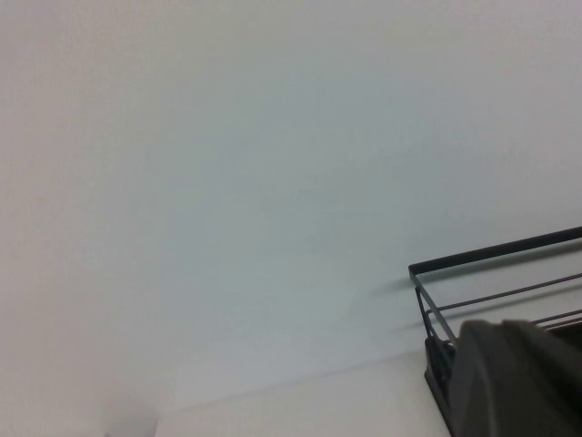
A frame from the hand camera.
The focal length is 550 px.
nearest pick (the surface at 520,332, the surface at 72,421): The surface at 520,332
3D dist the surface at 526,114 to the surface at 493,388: 50.3 cm
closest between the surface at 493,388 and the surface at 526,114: The surface at 493,388
